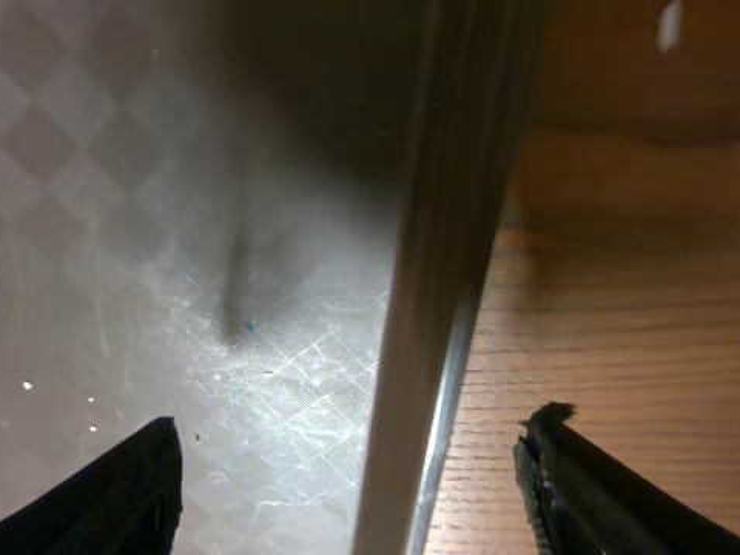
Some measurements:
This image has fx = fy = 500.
Seen from the camera, of the point at x=161, y=409 and the point at x=344, y=36 the further one is the point at x=161, y=409.
The point at x=344, y=36 and the point at x=662, y=298 sit about 8.6 centimetres from each other.
The straight-line distance between the point at x=450, y=159 and the point at x=432, y=450 is 7.3 centimetres.
